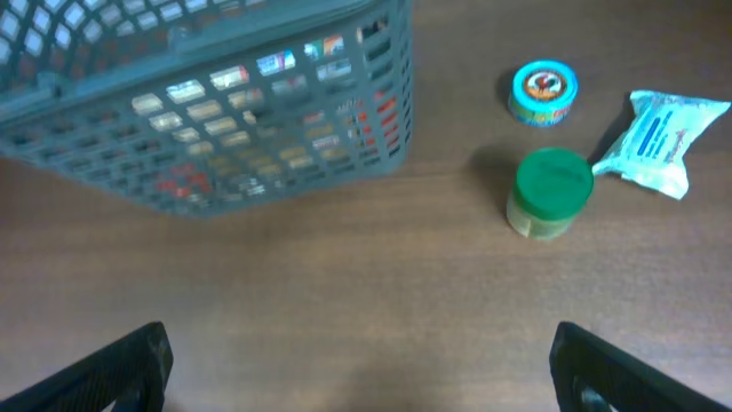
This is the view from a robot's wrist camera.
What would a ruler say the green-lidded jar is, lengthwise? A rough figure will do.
Judging from the image, the green-lidded jar is about 4 in long.

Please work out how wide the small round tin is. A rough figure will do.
The small round tin is approximately 3 in in width.

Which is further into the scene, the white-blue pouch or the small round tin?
Between the white-blue pouch and the small round tin, the more distant from the lens is the small round tin.

